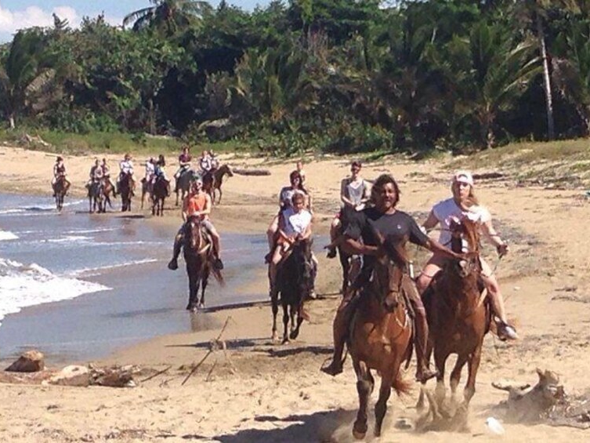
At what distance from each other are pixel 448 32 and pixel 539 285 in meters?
32.5

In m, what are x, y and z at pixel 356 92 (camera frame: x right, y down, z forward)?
(2.71, -5.69, 52.47)

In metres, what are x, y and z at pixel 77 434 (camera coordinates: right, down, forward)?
(-1.66, 1.63, 9.03)

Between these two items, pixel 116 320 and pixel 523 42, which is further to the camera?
pixel 523 42

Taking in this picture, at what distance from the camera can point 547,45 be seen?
43.5 m

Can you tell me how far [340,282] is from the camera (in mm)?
19071

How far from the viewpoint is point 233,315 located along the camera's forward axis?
16633 millimetres

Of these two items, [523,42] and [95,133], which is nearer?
[523,42]

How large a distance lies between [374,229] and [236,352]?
564 centimetres

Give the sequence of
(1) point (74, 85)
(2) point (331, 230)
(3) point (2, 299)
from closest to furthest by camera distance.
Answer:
(2) point (331, 230) < (3) point (2, 299) < (1) point (74, 85)

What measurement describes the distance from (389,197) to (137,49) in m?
59.9

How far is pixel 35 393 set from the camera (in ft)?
35.1

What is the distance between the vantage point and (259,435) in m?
9.08

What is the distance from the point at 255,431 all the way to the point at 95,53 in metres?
61.4

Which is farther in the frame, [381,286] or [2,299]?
[2,299]

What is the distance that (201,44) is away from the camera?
6751cm

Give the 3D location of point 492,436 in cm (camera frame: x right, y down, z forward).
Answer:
(146, 159, 877)

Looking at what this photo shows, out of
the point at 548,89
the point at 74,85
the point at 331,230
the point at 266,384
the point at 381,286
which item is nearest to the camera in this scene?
the point at 381,286

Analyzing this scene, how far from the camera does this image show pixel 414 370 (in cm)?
1104

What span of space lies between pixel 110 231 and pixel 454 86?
661 inches

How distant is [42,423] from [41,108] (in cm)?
5652

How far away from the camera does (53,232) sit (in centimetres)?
3103

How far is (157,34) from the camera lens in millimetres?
72604
